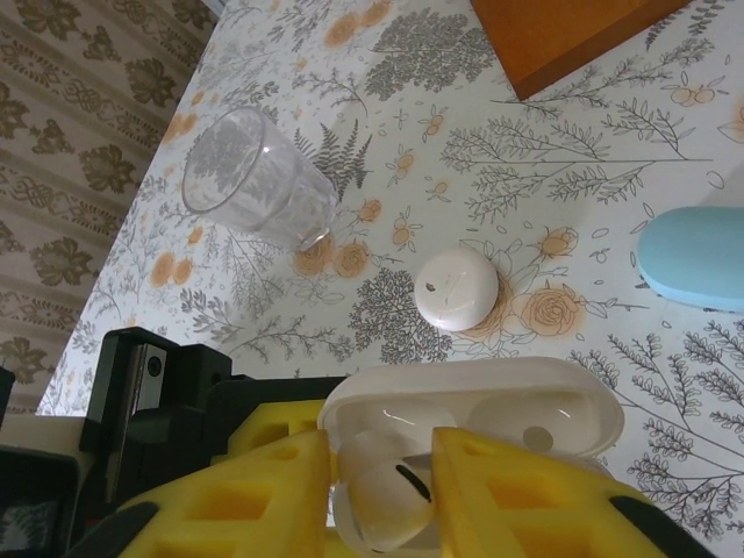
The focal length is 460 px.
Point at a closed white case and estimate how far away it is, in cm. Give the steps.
Position in the image: (457, 288)
Edges: (417, 309), (495, 270)
Apparent span = sqrt((495 - 417)**2 + (309 - 270)**2) = 87 px
Real span ~ 4.9 cm
Distance from the camera = focal length * real span / apparent span = 460 * 4.9 / 87 = 25.9 cm
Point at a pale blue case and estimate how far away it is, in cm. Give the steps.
Position in the image: (698, 258)
Edges: (689, 207), (689, 305)
Apparent span = 305 - 207 = 98 px
Real span ~ 4.2 cm
Distance from the camera = focal length * real span / apparent span = 460 * 4.2 / 98 = 19.7 cm
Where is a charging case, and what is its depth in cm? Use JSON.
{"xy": [512, 407], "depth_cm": 8.9}
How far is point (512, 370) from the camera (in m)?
0.09
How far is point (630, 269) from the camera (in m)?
0.23
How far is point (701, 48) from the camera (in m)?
0.24
